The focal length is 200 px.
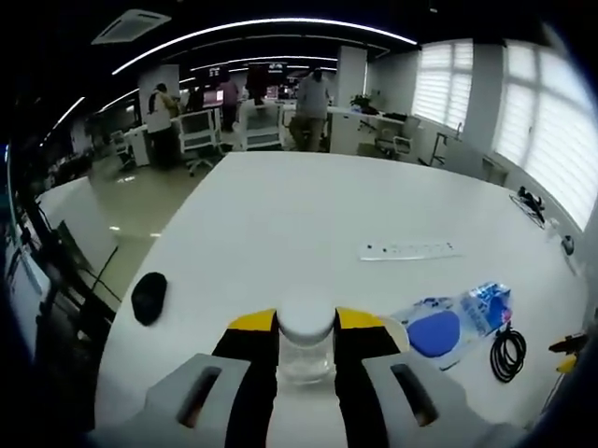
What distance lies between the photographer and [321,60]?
4.23 m

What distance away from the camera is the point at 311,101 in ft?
7.29

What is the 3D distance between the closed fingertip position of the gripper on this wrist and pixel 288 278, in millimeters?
207

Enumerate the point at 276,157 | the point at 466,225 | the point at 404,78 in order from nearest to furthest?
the point at 466,225 → the point at 276,157 → the point at 404,78

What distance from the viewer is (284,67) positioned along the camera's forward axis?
2386mm

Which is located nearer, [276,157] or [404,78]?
[276,157]

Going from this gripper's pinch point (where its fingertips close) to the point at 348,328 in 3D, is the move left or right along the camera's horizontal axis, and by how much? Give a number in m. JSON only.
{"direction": "right", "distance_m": 0.023}

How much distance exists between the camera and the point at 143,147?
2471mm

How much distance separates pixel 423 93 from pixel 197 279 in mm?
4703

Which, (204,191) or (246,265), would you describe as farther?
(204,191)

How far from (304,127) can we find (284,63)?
1235 millimetres

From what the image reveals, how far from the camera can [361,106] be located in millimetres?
2974

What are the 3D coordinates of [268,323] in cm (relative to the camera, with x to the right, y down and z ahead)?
(-1.9, 5.1, 8.9)

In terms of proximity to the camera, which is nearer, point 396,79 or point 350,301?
point 350,301

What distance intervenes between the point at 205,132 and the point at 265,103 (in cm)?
92.1

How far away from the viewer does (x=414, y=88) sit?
3216 millimetres

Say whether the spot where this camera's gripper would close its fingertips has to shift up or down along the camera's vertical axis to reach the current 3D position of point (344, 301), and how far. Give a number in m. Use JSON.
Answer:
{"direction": "down", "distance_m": 0.075}

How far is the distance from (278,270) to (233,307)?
0.10 meters

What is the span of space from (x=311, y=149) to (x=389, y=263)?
2.62 meters

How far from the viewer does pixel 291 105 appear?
8.954 ft

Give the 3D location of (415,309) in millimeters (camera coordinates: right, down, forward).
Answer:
(179, 142, 265)

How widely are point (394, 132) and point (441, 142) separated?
33.21 inches

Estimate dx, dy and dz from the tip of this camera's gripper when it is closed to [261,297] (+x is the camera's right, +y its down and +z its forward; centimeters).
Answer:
(-6.8, 6.8, 16.7)

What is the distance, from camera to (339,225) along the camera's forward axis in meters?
0.44

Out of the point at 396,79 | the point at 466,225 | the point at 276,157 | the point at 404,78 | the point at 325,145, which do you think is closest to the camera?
the point at 466,225

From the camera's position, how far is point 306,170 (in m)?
0.68

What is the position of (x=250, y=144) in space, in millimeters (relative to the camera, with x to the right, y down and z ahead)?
(-622, -888, 2056)
